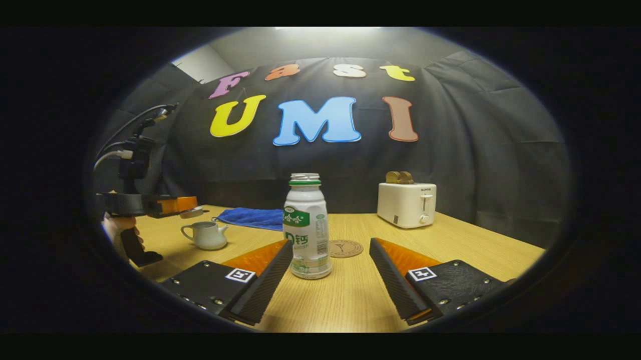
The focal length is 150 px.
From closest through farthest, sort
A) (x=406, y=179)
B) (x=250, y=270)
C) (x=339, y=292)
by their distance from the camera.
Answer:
(x=250, y=270) < (x=339, y=292) < (x=406, y=179)

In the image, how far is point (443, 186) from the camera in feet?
1.709

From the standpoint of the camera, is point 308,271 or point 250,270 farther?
point 308,271

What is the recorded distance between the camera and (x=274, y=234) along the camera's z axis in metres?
0.373

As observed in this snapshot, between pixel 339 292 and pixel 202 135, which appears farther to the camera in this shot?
pixel 202 135

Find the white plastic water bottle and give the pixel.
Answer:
(306,227)

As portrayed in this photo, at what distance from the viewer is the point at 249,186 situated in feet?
2.023

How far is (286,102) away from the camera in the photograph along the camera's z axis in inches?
20.82

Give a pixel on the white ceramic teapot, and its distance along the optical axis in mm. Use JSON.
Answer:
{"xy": [206, 235], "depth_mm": 233}

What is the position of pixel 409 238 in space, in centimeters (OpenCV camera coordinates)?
(22.9, 13.5, 32.1)

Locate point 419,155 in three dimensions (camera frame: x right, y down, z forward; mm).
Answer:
(430, -183, 536)

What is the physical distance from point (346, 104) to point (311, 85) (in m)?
0.201

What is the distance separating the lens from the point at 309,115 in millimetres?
537

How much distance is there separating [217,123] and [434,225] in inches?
42.69

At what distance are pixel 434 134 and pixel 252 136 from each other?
847mm

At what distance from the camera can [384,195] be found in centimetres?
49.7

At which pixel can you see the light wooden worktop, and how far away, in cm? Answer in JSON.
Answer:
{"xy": [350, 295], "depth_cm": 14.9}

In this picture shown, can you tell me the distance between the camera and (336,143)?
557 mm

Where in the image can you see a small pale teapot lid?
[192, 213]

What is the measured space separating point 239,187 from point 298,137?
1.207ft

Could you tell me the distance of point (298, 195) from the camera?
17.9 cm
